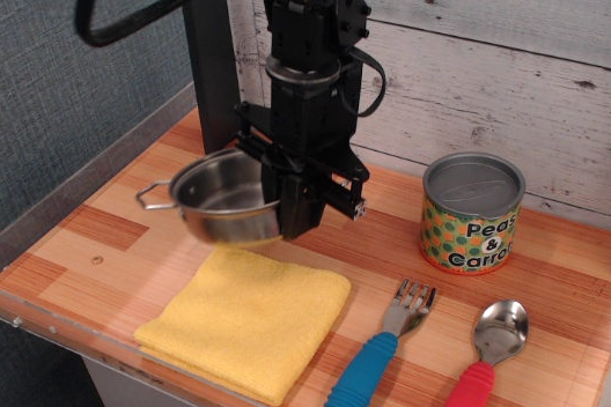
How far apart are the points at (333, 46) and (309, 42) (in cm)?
1.5
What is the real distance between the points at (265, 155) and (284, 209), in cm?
4.1
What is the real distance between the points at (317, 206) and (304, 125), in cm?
6.8
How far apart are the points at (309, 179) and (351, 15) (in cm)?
9.2
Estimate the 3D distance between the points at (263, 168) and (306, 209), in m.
0.036
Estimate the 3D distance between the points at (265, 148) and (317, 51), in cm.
8.1
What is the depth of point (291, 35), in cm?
35.6
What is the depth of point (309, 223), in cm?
44.1
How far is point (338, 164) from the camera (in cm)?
38.7
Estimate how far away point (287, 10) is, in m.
0.348
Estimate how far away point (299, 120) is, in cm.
38.1
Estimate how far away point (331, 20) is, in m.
0.354
